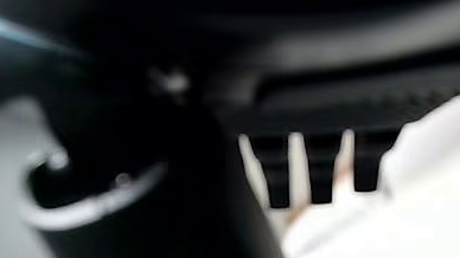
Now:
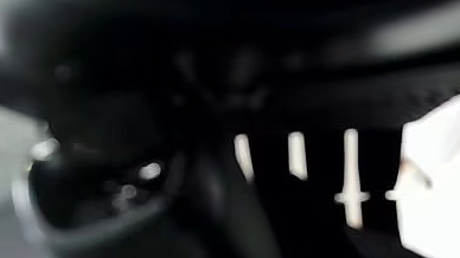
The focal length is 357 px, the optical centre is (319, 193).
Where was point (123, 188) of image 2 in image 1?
moved
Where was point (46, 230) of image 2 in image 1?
on the gripper
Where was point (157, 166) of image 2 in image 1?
moved
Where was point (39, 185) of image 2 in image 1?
on the gripper
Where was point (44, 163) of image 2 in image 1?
on the gripper
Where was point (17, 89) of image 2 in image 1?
on the gripper
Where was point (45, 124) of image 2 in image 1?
on the gripper
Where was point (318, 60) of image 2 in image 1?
on the gripper
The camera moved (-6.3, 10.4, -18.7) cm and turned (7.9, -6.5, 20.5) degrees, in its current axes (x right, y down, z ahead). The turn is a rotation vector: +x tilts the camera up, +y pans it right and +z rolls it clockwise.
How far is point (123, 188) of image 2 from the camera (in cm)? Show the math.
Match in image 1: it moved, so can't triangulate
Depth ≈ 6.5 cm
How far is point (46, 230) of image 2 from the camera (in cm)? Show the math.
Match in image 1: it moves with the camera, so can't triangulate
Depth ≈ 6.3 cm
